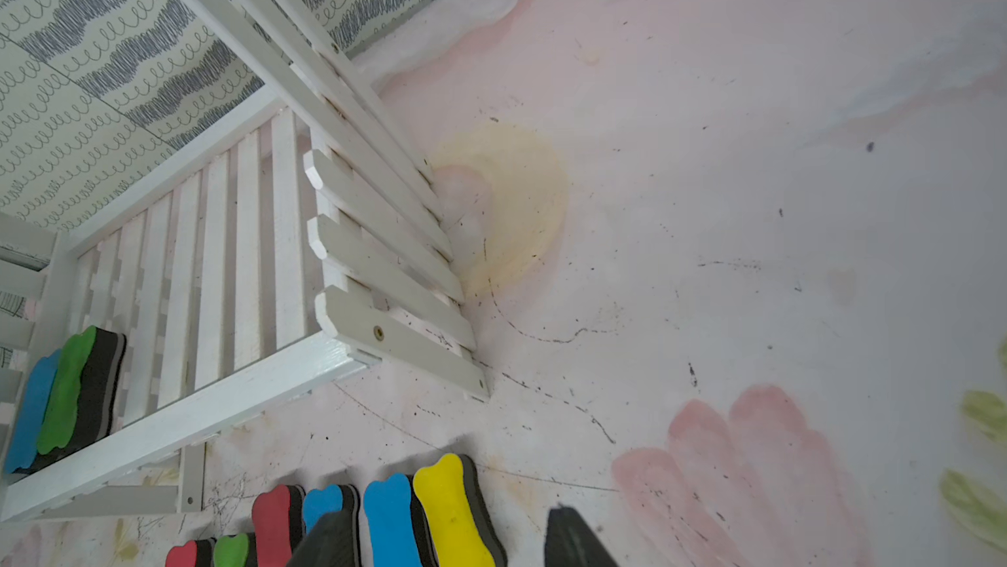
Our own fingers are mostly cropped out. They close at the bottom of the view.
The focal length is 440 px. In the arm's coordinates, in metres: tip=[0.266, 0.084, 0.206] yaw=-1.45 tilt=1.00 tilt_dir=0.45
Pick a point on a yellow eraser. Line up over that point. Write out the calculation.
Yellow eraser: at (446, 482)
Where the gripper would land: (600, 524)
Offset right in the image ≈ -0.086 m
Offset up in the image ≈ 0.021 m
Image right, in the arm's axes = (cos(yaw), sin(yaw)) = (cos(-1.45), sin(-1.45)) = (0.121, -0.993)
Image up, in the arm's axes = (-sin(yaw), cos(yaw)) = (0.993, 0.121)
Move = offset right * image right + offset up * image up = -0.086 * (0.121, -0.993) + 0.021 * (0.993, 0.121) = (0.010, 0.088) m
New position = tip + move = (0.266, 0.084) + (0.010, 0.088) = (0.276, 0.172) m
Distance to move = sqrt(0.010^2 + 0.088^2) = 0.089 m
Lined up before moving (within 0.02 m)? 0.089 >= 0.02, so no
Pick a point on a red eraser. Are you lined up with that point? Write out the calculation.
Red eraser: at (275, 507)
Where the gripper would land: (600, 524)
Offset right in the image ≈ -0.233 m
Offset up in the image ≈ 0.007 m
Image right, in the arm's axes = (cos(yaw), sin(yaw)) = (cos(-1.45), sin(-1.45)) = (0.121, -0.993)
Image up, in the arm's axes = (-sin(yaw), cos(yaw)) = (0.993, 0.121)
Move = offset right * image right + offset up * image up = -0.233 * (0.121, -0.993) + 0.007 * (0.993, 0.121) = (-0.021, 0.232) m
New position = tip + move = (0.266, 0.084) + (-0.021, 0.232) = (0.245, 0.316) m
Distance to move = sqrt((-0.021)^2 + 0.232^2) = 0.233 m
Lined up (within 0.02 m)? 0.233 >= 0.02, so no
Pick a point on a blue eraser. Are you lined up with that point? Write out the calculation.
Blue eraser: at (23, 449)
Where the gripper would land: (600, 524)
Offset right in the image ≈ -0.316 m
Offset up in the image ≈ 0.034 m
Image right, in the arm's axes = (cos(yaw), sin(yaw)) = (cos(-1.45), sin(-1.45)) = (0.121, -0.993)
Image up, in the arm's axes = (-sin(yaw), cos(yaw)) = (0.993, 0.121)
Move = offset right * image right + offset up * image up = -0.316 * (0.121, -0.993) + 0.034 * (0.993, 0.121) = (-0.004, 0.318) m
New position = tip + move = (0.266, 0.084) + (-0.004, 0.318) = (0.262, 0.402) m
Distance to move = sqrt((-0.004)^2 + 0.318^2) = 0.318 m
Lined up (within 0.02 m)? 0.318 >= 0.02, so no
